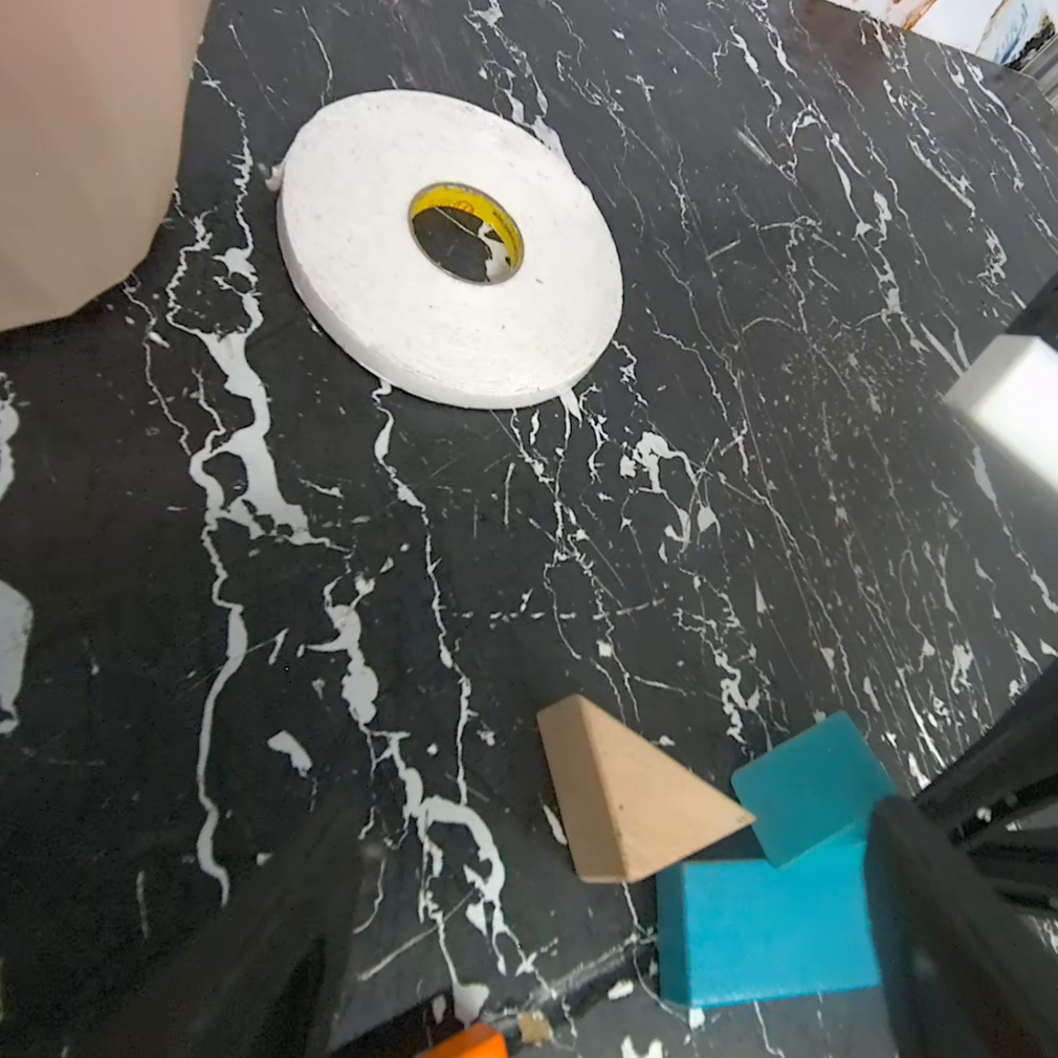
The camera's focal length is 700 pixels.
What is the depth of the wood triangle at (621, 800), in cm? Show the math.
Physical size ≈ 3.7 cm
Opposite edges: (575, 869), (657, 749)
Size in pixels = √((657 − 575)² + (869 − 749)²) = 145 px
Depth = focal length × physical size / size in pixels = 700 × 3.7 / 145 = 17.9 cm
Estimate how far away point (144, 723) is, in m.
0.16
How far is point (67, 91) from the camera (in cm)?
12.3
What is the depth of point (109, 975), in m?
0.14
